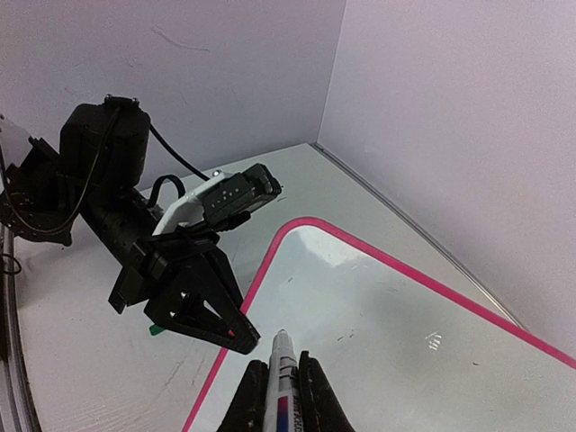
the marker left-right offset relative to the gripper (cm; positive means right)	-0.2
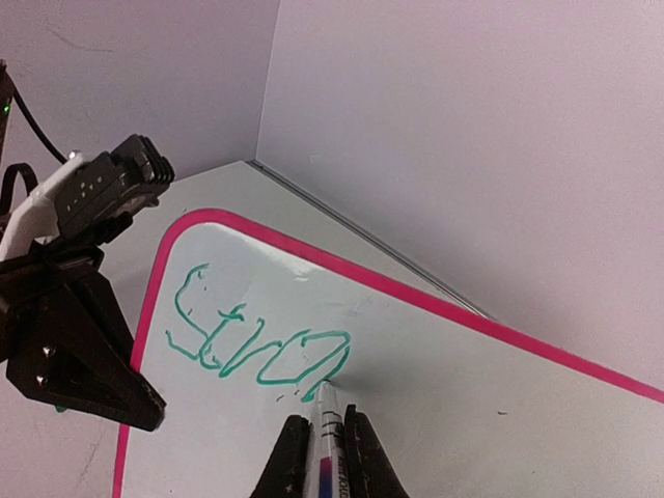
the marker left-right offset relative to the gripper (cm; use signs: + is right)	-0.2
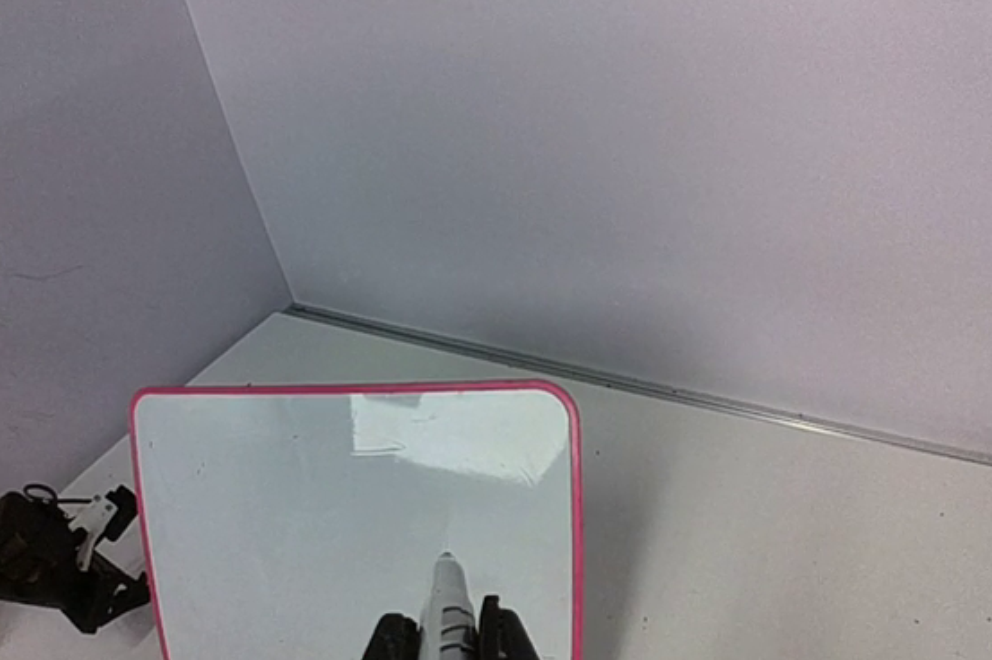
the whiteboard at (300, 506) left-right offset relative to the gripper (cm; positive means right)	-10.0
